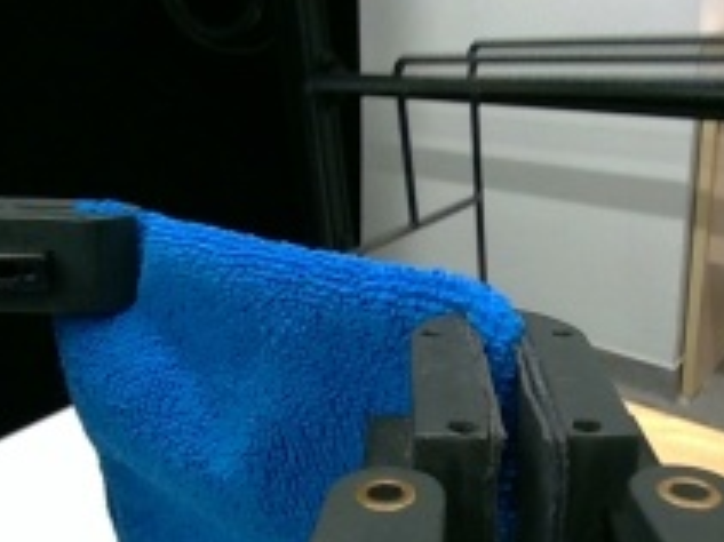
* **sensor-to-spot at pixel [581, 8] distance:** 4.6 ft
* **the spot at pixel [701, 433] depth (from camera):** 1.6 ft
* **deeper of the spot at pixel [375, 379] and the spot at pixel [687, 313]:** the spot at pixel [687, 313]
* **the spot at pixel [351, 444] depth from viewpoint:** 0.5 ft
